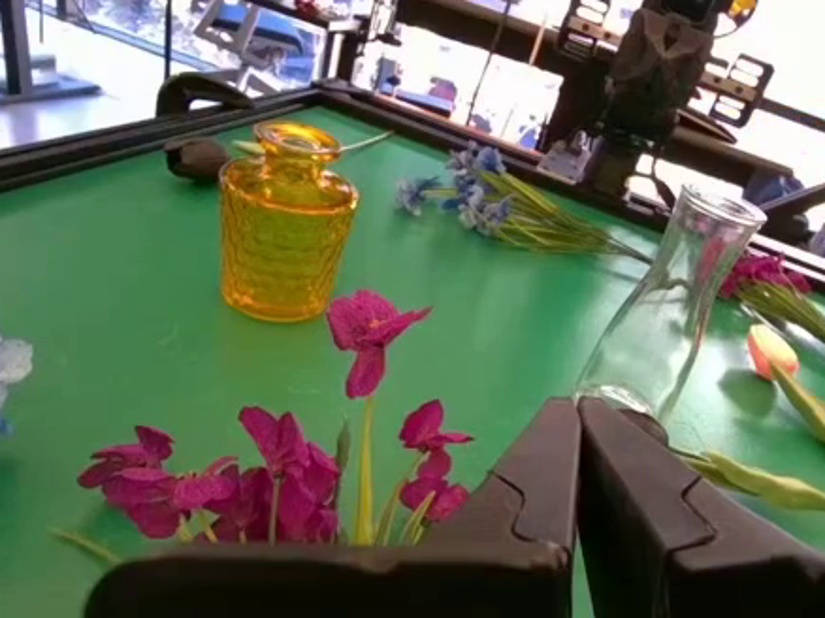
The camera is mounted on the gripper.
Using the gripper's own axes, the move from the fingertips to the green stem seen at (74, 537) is 16.1 cm to the left, 8.9 cm down and 7.6 cm forward.
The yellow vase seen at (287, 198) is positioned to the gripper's left.
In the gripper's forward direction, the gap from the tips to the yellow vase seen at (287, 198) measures 22.9 cm.
